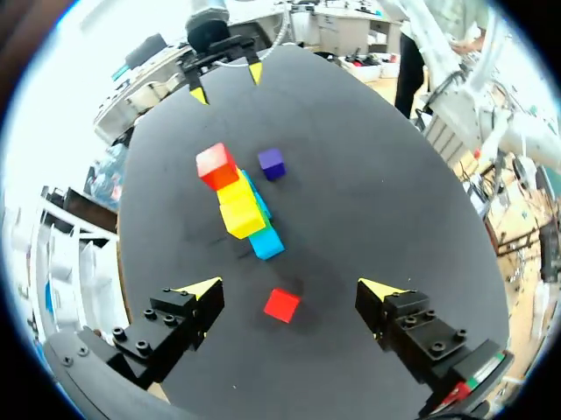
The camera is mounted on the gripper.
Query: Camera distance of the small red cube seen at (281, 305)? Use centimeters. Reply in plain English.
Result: The small red cube seen at (281, 305) is at a depth of 18.5 centimeters.
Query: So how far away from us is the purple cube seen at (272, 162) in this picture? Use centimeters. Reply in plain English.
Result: Relative to the camera, the purple cube seen at (272, 162) sits at a depth of 25.1 centimeters.
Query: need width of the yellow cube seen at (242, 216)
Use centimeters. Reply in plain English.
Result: A grasp on the yellow cube seen at (242, 216) requires a jaw opening of about 3.4 centimeters.
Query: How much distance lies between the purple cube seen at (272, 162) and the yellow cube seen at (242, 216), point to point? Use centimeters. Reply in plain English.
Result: The distance of the purple cube seen at (272, 162) from the yellow cube seen at (242, 216) is about 11.8 centimeters.
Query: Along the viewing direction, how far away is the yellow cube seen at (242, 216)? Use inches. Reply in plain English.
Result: The camera sees the yellow cube seen at (242, 216) at a depth of 6.4 inches.
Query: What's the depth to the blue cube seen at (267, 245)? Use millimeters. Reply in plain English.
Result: The camera sees the blue cube seen at (267, 245) at a depth of 211 millimeters.
